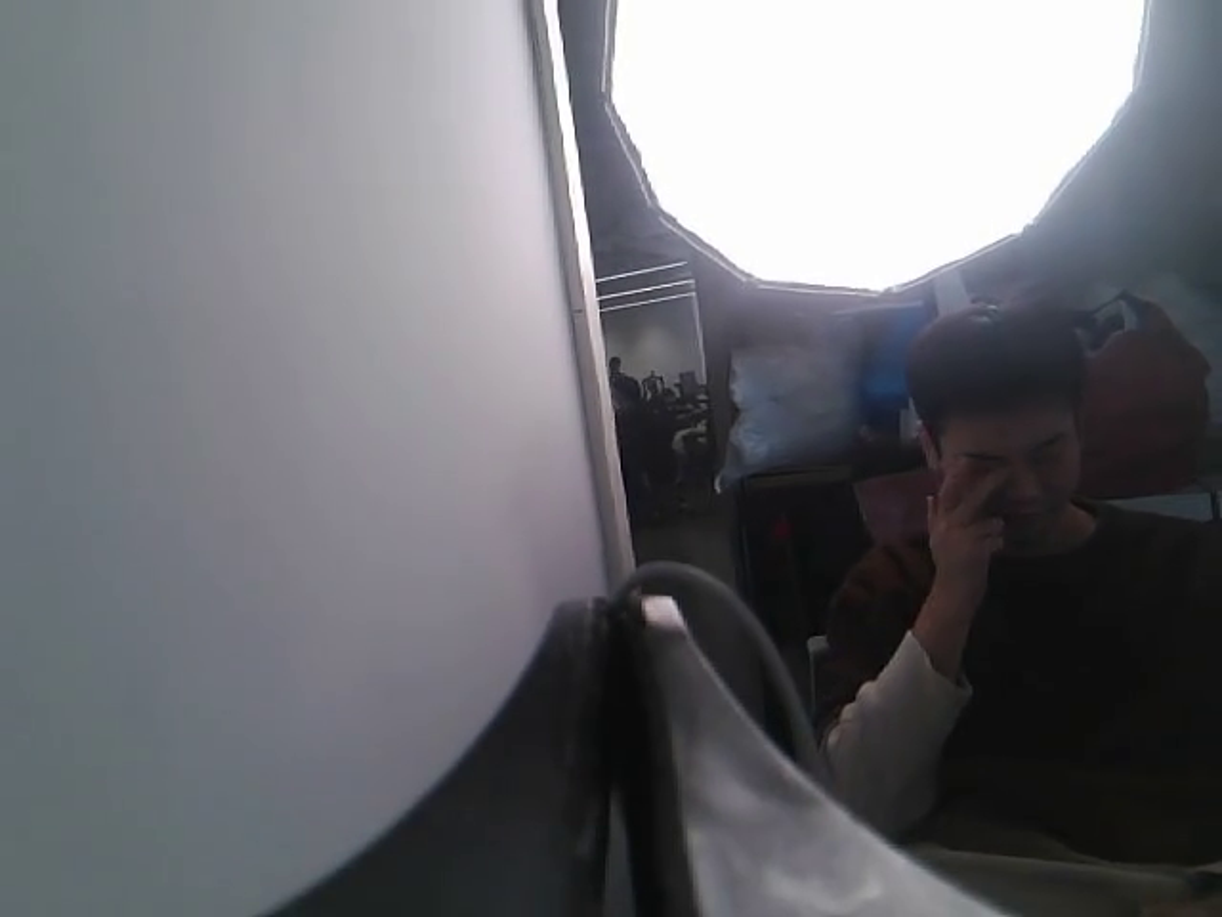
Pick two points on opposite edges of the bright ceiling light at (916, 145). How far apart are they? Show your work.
Physical size ~ 73.7 cm
Opposite edges: (636, 145), (1089, 145)
Size in the image = 1089 - 636 = 453 px
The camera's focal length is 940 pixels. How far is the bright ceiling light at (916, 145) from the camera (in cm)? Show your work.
Distance from the camera = focal length * physical size / size in the image = 940 * 73.7 / 453 = 152.9 cm
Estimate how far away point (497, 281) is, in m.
1.19
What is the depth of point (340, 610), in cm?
82.1
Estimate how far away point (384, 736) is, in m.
0.86
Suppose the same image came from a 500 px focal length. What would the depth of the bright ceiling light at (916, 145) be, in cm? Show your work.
Distance from the camera = focal length * physical size / size in the image = 500 * 73.7 / 453 = 81.3 cm
